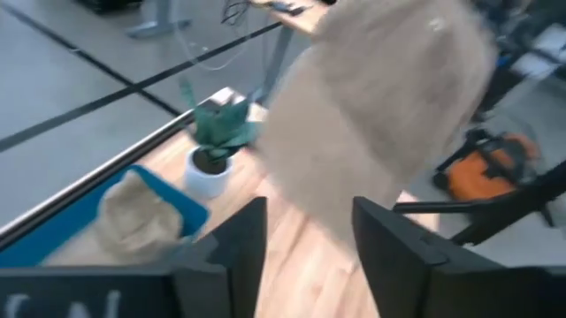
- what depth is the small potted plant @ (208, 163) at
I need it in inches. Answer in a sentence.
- From where the picture was taken, the small potted plant @ (208, 163) is about 23.7 inches away.
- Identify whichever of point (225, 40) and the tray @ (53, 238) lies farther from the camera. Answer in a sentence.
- As for point (225, 40) and the tray @ (53, 238), the farther away is point (225, 40).
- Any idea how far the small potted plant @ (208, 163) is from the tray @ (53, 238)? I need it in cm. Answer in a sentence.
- The segment joining the small potted plant @ (208, 163) and the tray @ (53, 238) has a length of 28.1 centimetres.
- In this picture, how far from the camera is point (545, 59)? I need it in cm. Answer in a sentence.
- Seen from the camera, point (545, 59) lies at a depth of 330.1 centimetres.
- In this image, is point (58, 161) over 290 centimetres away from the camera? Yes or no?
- no
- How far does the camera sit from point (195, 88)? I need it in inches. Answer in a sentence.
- The camera is separated from point (195, 88) by 90.3 inches.
